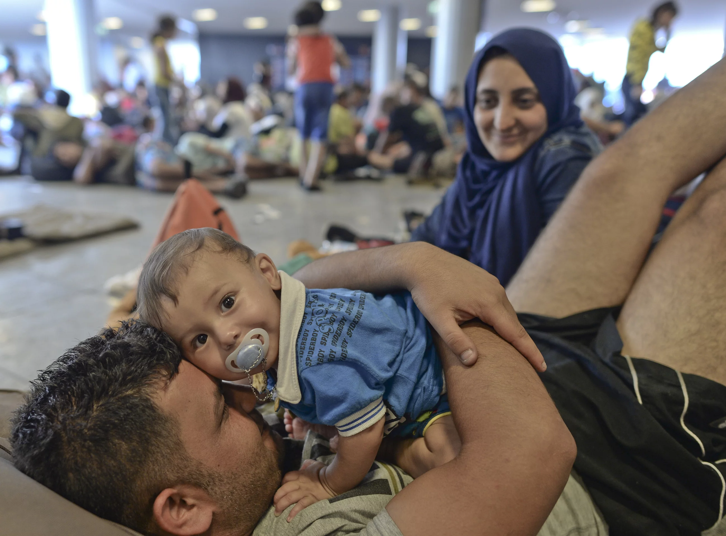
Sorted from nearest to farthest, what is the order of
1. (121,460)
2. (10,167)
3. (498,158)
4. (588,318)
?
(121,460), (588,318), (498,158), (10,167)

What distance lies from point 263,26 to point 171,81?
15.4 meters

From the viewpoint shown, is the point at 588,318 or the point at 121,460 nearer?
the point at 121,460

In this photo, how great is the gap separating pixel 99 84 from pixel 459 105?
395 inches

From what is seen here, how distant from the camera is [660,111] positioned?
140cm

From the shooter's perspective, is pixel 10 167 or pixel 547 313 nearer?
pixel 547 313

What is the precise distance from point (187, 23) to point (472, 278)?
897 inches

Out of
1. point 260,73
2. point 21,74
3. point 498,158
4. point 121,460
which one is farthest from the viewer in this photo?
point 21,74

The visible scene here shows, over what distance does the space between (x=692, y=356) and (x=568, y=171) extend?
3.10 ft

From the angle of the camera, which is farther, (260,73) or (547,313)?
(260,73)

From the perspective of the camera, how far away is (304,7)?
611cm

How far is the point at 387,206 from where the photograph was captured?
5.73 meters

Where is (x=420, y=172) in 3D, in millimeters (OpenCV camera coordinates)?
(957, -1592, 8062)

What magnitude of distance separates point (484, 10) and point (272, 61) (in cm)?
1322

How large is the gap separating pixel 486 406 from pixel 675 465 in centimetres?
50

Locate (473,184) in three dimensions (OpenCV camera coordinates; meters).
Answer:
(0.53, -0.40, 2.31)

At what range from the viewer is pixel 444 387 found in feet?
3.45

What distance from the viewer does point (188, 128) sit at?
11.1 meters

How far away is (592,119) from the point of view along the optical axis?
29.0 ft

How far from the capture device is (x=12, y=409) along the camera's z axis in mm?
1223

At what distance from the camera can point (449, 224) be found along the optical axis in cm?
232

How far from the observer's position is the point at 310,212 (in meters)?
5.30

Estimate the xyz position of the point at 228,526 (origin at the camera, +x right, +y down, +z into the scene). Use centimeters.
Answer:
(-26, 51, 95)
